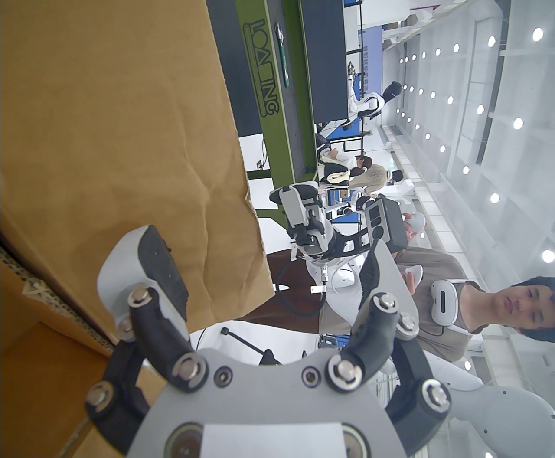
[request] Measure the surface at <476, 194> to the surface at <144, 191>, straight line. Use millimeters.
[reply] about 6363 mm
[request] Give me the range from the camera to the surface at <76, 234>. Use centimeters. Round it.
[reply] about 10 cm
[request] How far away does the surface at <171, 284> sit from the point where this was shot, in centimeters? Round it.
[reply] about 10 cm
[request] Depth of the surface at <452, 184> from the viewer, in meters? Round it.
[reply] about 5.02 m
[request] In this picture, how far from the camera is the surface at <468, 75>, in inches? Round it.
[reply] about 161 in
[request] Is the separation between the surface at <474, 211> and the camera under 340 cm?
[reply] no
